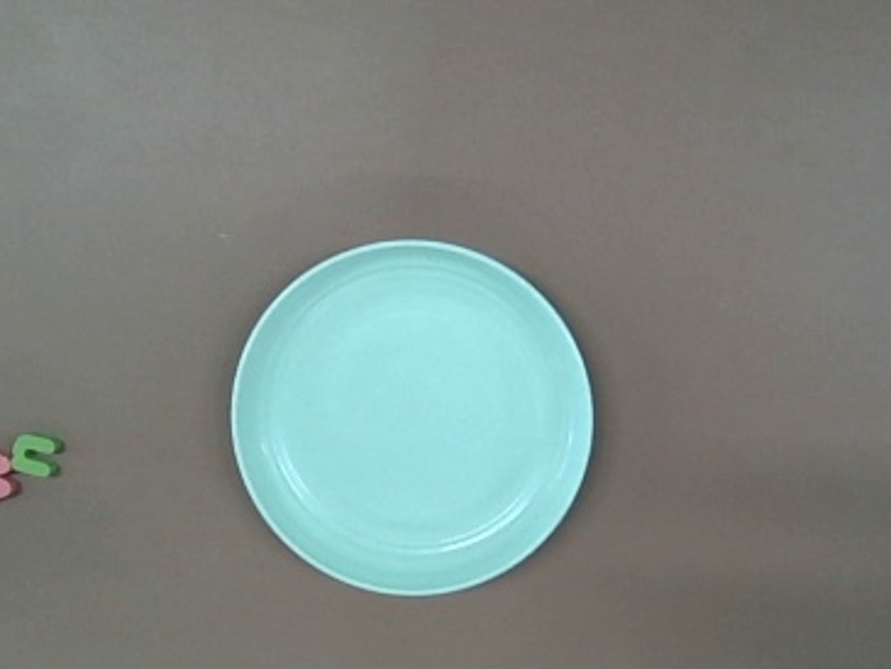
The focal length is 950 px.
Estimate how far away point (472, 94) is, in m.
0.519
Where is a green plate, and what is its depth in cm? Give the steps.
Position in the image: (416, 413)
Endpoints: (230, 418), (594, 418)
Size in the image = 594 - 230 = 364 px
Real size ~ 20.0 cm
Depth = focal length * real size / size in the image = 950 * 20.0 / 364 = 52.2 cm
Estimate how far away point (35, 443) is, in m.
0.552
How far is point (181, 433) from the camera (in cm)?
55.1
